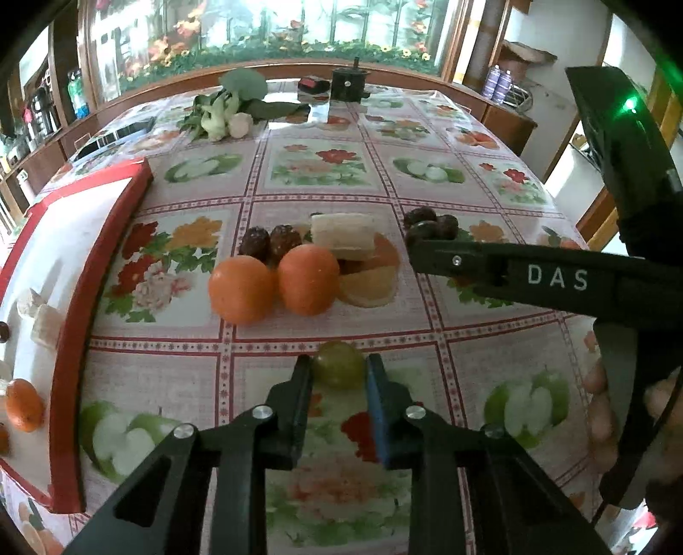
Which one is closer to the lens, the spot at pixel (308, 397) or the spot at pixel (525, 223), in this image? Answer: The spot at pixel (308, 397)
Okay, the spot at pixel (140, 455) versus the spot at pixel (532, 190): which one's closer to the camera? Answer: The spot at pixel (140, 455)
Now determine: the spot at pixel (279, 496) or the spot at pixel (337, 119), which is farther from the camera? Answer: The spot at pixel (337, 119)
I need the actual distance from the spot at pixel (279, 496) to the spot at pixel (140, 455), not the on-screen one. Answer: About 7.6 centimetres
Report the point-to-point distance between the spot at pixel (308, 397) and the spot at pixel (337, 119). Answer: About 35.2 centimetres
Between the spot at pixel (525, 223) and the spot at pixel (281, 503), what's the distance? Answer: About 30.7 centimetres
